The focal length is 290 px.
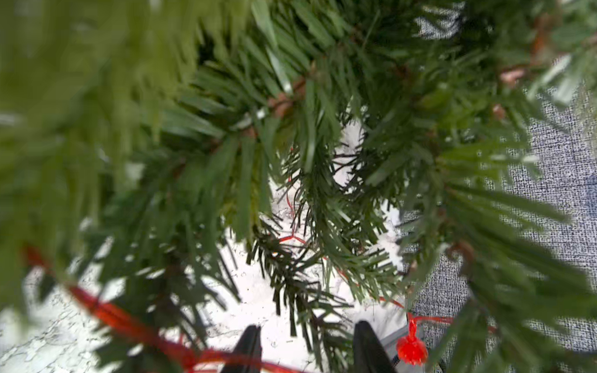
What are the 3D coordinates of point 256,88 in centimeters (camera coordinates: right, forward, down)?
(-1.0, 6.9, -2.2)

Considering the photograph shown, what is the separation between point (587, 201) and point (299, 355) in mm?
538

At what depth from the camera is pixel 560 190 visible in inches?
20.41

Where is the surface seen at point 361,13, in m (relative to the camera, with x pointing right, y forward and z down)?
(0.018, 0.080, -0.046)

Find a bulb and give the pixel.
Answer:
[412,350]

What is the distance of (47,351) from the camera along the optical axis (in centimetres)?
20.7

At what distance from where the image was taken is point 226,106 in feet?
0.215

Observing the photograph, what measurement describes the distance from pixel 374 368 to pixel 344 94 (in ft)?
0.217

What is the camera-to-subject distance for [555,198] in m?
0.523

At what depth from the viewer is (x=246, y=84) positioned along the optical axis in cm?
6.7

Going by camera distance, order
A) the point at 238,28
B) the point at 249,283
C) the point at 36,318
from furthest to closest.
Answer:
the point at 249,283, the point at 36,318, the point at 238,28

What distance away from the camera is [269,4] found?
0.215 ft

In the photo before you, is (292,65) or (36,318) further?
(36,318)

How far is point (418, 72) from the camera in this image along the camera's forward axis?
0.074 metres

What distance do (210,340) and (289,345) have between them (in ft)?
0.370

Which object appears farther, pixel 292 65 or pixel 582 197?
pixel 582 197

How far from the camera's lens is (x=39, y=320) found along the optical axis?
7.95 inches
